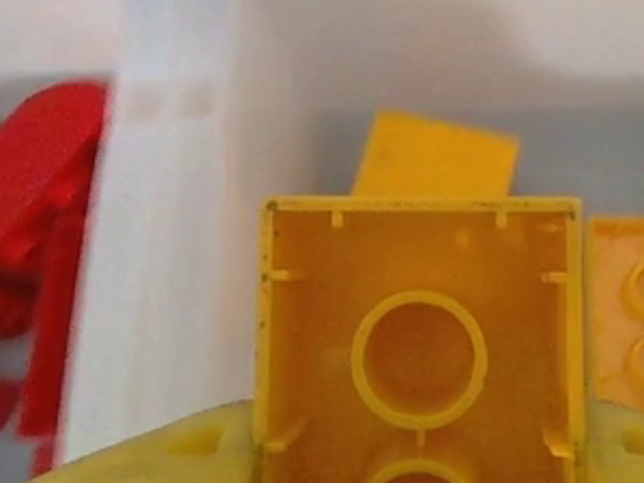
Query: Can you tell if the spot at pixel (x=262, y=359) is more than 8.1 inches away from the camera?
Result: No
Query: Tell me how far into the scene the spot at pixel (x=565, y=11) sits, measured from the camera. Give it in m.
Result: About 0.152 metres.
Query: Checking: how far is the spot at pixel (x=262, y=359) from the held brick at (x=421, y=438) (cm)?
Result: Around 1.7 centimetres, point to point.
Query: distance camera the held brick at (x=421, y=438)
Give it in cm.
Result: Approximately 8.5 centimetres.
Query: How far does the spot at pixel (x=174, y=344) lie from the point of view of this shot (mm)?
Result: About 132 millimetres.
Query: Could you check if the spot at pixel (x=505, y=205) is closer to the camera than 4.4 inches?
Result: Yes
